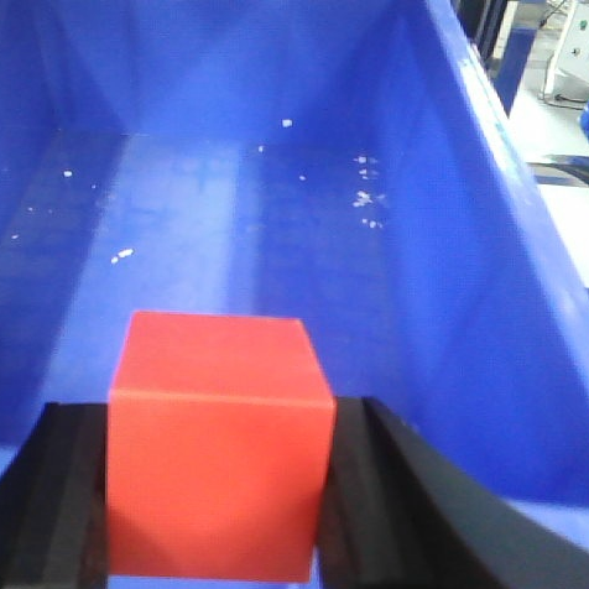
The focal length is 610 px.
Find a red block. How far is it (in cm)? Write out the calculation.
Location: (224, 402)
Opposite edges: (108, 442), (328, 453)
Size in pixels = √((328 − 108)² + (453 − 442)²) = 220 px
Physical size ≈ 3.4 cm
Distance = focal length × physical size / size in pixels = 610 × 3.4 / 220 = 9.4 cm
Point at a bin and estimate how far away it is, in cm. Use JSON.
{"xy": [51, 167], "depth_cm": 57.4}
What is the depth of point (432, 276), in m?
0.378
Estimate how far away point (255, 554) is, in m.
0.101
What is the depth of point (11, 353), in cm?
41.9
